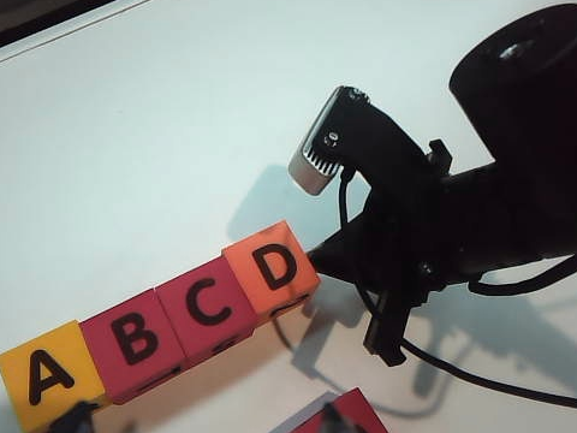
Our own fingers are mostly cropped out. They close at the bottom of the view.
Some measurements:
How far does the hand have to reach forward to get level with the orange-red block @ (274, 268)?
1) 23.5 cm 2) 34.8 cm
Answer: 1
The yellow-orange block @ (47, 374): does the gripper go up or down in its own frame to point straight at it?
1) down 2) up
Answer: 1
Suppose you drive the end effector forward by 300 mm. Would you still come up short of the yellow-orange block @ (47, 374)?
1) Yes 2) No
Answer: 2
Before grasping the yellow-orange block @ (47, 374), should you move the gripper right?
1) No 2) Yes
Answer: 1
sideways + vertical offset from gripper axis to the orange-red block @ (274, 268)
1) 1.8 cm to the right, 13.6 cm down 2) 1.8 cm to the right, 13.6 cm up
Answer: 1
